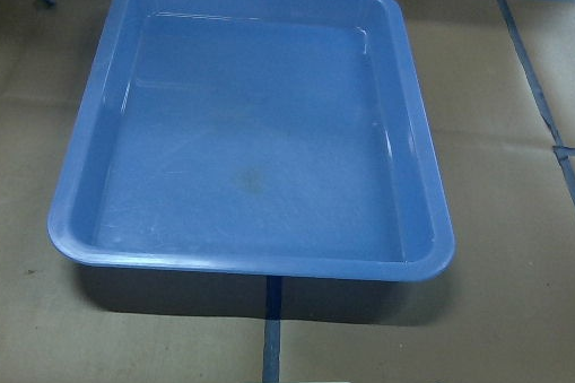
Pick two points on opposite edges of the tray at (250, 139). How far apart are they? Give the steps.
Physical size ~ 26.4 cm
Edges: (76, 124), (429, 137)
Size in the image = sqrt((429 - 76)**2 + (137 - 124)**2) = 353 px
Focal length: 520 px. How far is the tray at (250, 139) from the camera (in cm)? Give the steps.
Distance from the camera = focal length * physical size / size in the image = 520 * 26.4 / 353 = 38.9 cm
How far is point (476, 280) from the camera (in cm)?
36.5
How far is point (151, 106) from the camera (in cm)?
44.1
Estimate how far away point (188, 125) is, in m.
0.43
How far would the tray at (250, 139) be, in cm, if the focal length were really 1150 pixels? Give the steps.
Distance from the camera = focal length * physical size / size in the image = 1150 * 26.4 / 353 = 86.0 cm
